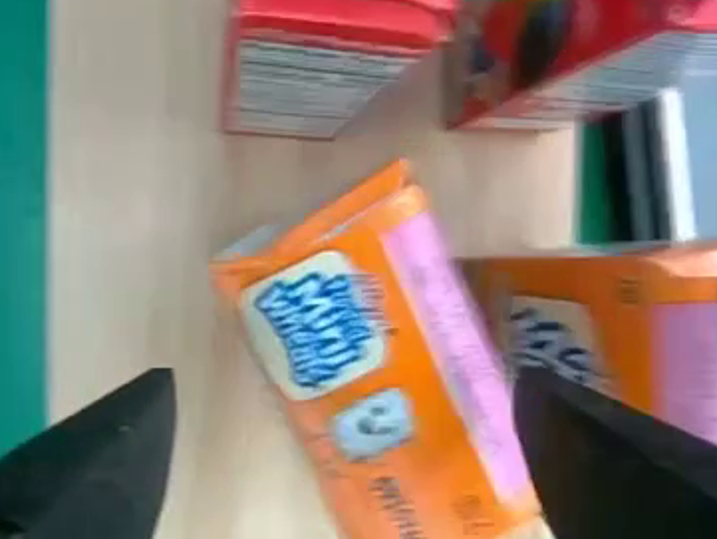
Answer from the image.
Input: In the actual world, the tilted orange cereal box near (376,386) is how far from the shelf near (136,237), in centimetres?
Output: 13.8 centimetres
Input: I'm wondering how far the spot at (588,408) is from the spot at (203,295). [centimetres]
Output: 16.4 centimetres
Input: Quick one: depth of the tilted orange cereal box near (376,386), in centimetres?
Output: 11.7 centimetres
Input: what is distance of the shelf near (136,237) to the camera
[centimetres]
Output: 22.3 centimetres
Input: Work out how far the spot at (380,150) is from the camera's viewpoint. [centimetres]
Output: 24.4 centimetres
Input: The spot at (229,490) from the spot at (108,512), distance, in centimetres?
Output: 16.5 centimetres
